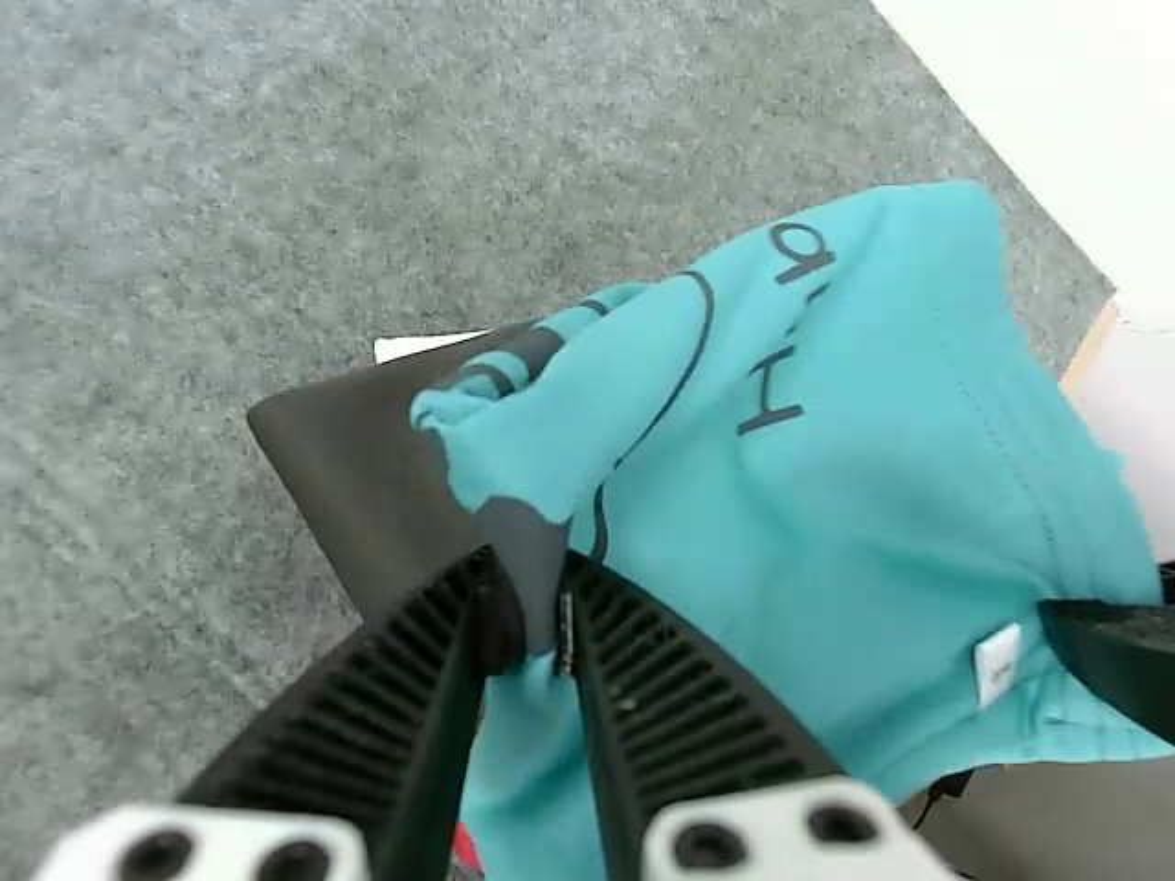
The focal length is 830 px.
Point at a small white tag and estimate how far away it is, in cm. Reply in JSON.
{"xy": [997, 656], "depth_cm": 18.0}
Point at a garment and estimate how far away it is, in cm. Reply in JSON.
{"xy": [810, 435], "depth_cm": 16.4}
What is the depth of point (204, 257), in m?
0.280
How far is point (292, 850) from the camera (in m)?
0.072
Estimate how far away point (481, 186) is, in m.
0.323
